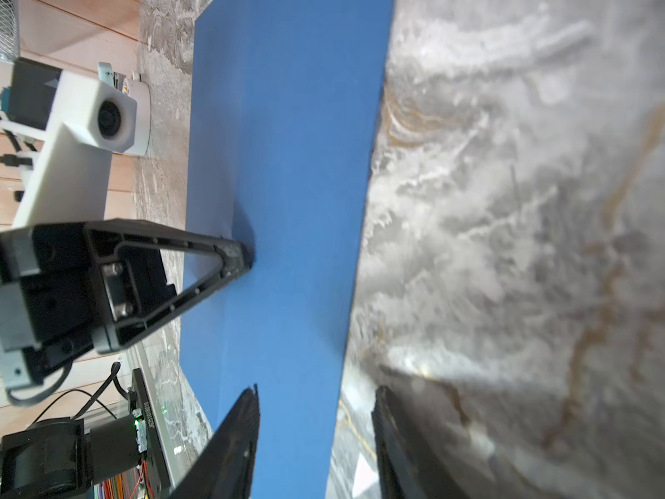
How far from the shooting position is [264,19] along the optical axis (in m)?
0.143

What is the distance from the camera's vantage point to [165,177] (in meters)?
0.301

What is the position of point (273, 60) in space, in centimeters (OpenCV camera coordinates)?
(-3.0, -8.8, 13.7)

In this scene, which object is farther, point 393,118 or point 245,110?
point 245,110

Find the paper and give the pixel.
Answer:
(289,172)

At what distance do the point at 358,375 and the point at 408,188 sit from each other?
66mm

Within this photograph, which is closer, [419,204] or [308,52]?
[419,204]

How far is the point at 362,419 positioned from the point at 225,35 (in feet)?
0.714

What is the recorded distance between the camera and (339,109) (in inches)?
4.23

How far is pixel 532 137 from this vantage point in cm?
6.6

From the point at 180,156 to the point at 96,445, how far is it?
339 mm

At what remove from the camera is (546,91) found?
64 millimetres

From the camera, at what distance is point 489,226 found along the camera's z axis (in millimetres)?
73

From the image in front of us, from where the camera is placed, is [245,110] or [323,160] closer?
[323,160]

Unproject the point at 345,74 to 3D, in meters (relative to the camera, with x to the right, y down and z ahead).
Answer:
(0.004, -0.062, 0.105)

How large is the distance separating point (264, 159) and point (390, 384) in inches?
4.56

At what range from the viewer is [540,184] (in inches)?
2.57

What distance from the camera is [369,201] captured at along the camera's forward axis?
0.327 feet
